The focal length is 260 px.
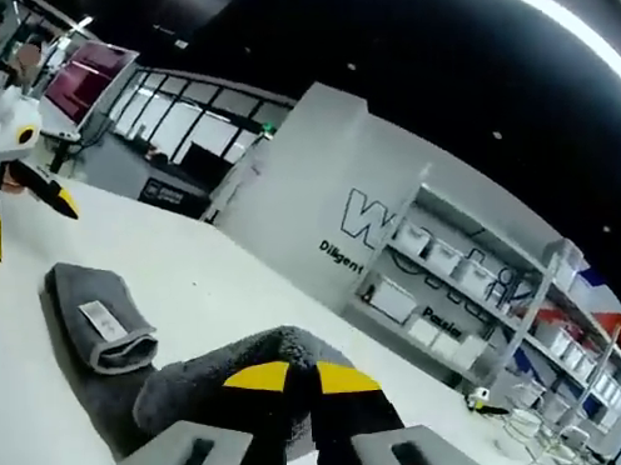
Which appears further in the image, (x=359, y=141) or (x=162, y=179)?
(x=359, y=141)

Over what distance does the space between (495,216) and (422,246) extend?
3.818ft

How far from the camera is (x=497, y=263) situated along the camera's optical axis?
2.32 meters

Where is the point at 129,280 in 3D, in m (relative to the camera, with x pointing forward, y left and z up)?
(0.357, 0.297, -0.078)

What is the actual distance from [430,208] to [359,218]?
743 mm

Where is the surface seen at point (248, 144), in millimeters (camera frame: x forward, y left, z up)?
(3772, 922, 1342)

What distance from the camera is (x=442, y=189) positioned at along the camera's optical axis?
102.79 inches

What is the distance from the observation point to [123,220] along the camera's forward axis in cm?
55.2

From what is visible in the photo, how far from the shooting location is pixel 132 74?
14.178ft

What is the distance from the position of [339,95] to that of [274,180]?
1.32 m

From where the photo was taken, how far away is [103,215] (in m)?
0.49

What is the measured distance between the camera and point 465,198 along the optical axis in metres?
2.54

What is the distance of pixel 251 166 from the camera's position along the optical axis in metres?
2.71

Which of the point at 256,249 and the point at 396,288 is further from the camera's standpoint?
the point at 256,249

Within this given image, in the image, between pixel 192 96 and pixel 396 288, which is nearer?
pixel 396 288

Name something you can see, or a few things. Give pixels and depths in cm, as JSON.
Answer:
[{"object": "label", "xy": [103, 320], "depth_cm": 18.2}]

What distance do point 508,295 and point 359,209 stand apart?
193.9cm

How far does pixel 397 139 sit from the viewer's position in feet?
9.06
